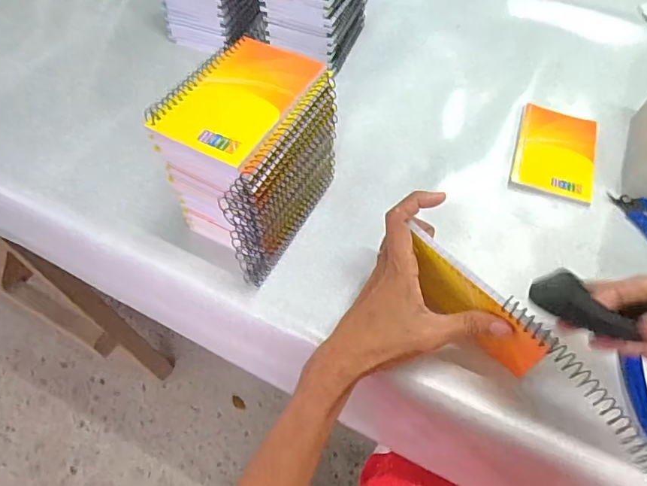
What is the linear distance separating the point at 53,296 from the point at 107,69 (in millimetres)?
575

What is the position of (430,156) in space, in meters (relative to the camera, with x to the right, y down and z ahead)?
(0.116, -0.095, 0.504)

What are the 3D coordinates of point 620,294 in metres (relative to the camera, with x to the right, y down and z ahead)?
(0.185, 0.032, 0.291)

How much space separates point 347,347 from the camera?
12.92 inches

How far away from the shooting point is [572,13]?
2.135 feet

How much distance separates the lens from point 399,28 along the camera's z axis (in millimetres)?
610

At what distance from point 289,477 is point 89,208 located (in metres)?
0.297

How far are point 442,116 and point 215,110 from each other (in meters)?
0.303

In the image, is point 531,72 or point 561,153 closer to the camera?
point 561,153

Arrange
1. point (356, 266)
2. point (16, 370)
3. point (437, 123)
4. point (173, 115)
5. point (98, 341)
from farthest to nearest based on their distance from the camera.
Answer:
point (16, 370) > point (98, 341) > point (437, 123) > point (356, 266) > point (173, 115)

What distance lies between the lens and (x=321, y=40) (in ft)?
1.701

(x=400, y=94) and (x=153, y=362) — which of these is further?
(x=153, y=362)

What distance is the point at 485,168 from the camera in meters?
0.494

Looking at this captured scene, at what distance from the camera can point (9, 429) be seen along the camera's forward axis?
992 millimetres

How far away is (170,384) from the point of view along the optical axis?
3.546ft

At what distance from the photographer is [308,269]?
1.353ft

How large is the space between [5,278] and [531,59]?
3.455ft

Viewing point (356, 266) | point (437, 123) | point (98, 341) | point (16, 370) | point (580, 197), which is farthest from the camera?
point (16, 370)

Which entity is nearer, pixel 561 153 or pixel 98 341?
pixel 561 153

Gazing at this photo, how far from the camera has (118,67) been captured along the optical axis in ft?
1.814

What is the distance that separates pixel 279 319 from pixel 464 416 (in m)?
0.164

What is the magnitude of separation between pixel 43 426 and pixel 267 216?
0.953m

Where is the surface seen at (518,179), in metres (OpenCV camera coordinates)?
(0.204, -0.066, 0.486)
